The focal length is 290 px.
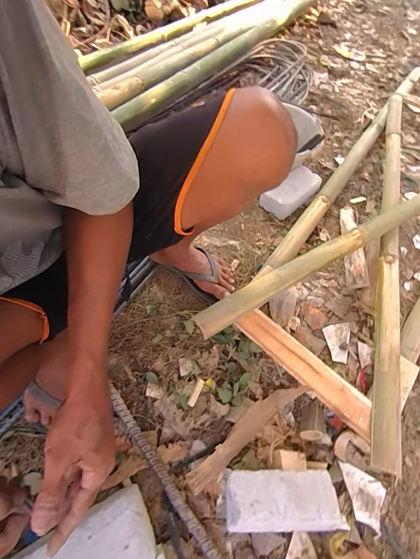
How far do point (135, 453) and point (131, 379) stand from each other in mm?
140

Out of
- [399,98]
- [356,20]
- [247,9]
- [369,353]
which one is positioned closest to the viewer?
[369,353]

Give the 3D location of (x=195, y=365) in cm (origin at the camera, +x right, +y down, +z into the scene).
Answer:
(-3.2, 19.7, 68.2)

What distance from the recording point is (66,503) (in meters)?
0.343

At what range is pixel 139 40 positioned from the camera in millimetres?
1294

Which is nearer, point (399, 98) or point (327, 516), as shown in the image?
point (327, 516)

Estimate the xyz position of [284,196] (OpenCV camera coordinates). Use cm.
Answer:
(24.0, -26.9, 90.3)

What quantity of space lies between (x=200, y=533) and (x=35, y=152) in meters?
0.617

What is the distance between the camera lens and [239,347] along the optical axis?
0.677 metres

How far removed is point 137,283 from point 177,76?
0.820 m

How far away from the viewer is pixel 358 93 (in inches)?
54.91

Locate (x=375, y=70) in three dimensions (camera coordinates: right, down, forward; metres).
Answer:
(0.959, -1.210, 1.549)

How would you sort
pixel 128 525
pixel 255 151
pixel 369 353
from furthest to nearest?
pixel 369 353, pixel 128 525, pixel 255 151

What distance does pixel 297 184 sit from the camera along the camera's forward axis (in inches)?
36.39

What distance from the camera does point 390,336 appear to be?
0.632 meters

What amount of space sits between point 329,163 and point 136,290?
0.893m

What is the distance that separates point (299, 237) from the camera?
2.744 feet

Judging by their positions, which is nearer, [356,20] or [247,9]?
[247,9]

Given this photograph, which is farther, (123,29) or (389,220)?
(123,29)

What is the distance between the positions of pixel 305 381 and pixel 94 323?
44.6 cm

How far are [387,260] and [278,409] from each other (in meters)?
0.483

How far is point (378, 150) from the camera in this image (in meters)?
1.170

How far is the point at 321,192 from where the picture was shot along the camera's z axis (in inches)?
37.00
